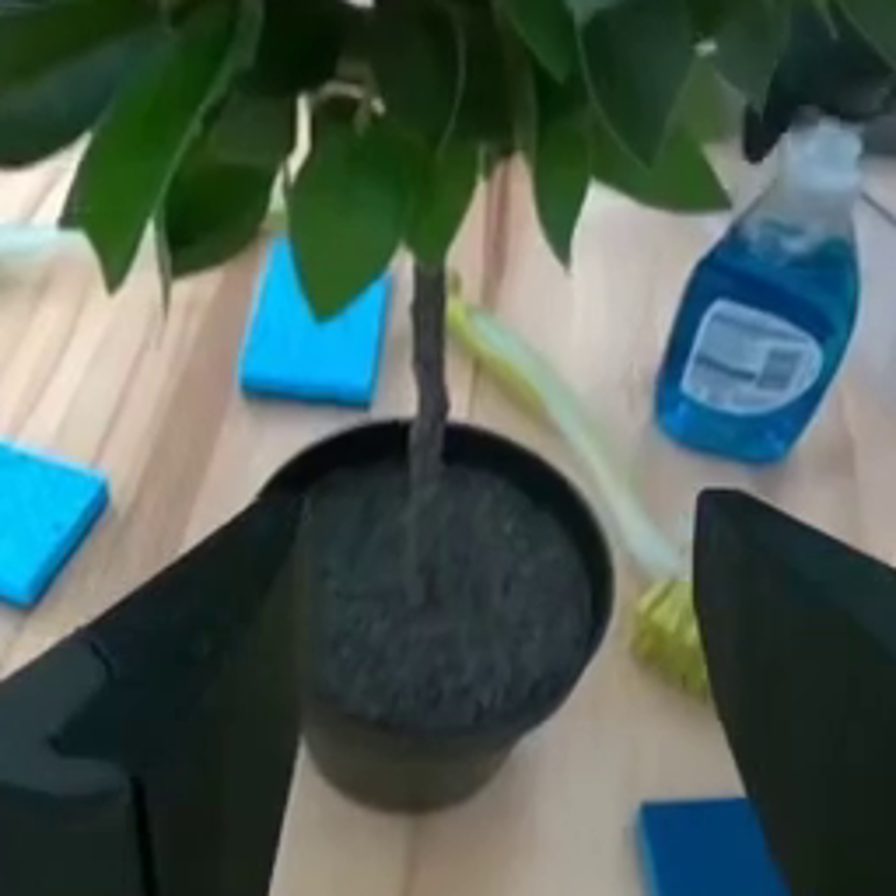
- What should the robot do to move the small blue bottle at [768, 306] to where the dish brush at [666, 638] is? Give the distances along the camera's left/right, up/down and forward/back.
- left: 5.1cm; down: 12.9cm; back: 4.0cm
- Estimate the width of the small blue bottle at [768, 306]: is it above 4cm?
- yes
